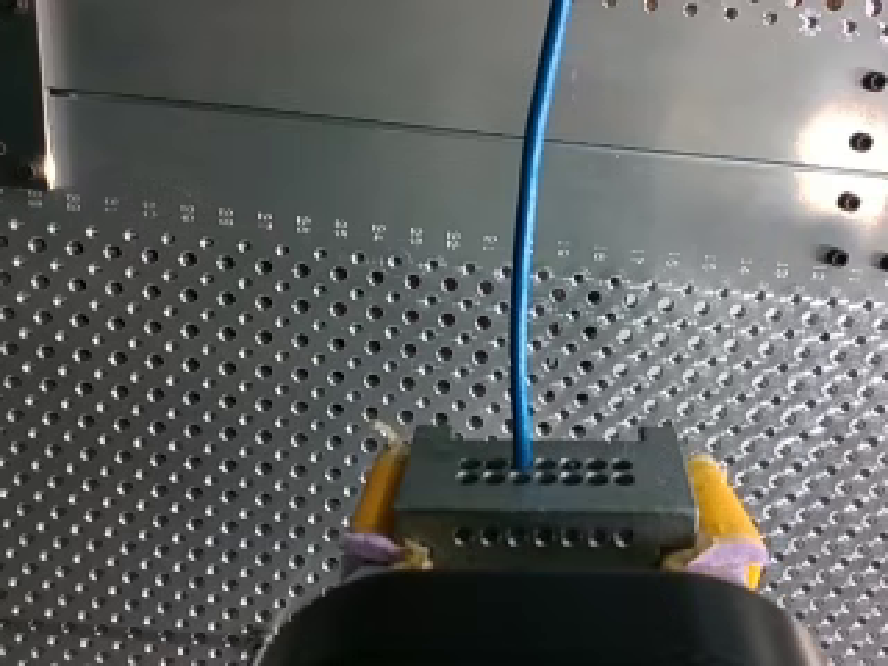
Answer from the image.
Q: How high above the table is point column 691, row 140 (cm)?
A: Around 0.0 centimetres.
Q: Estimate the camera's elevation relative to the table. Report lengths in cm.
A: Around 44.5 centimetres.
